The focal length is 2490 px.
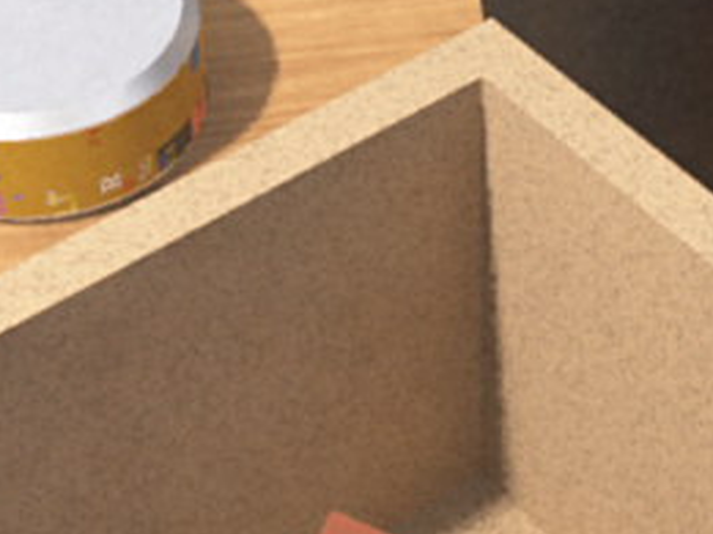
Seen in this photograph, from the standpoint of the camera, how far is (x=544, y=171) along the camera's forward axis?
18.45 inches

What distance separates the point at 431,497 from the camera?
548 millimetres

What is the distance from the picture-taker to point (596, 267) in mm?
469

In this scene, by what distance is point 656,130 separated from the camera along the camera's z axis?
0.58 metres

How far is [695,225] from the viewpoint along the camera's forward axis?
442 mm

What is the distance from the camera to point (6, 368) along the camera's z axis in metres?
0.44

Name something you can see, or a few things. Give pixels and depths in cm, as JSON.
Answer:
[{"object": "can", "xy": [34, 67], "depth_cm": 60.7}]

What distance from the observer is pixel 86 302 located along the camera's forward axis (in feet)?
1.44
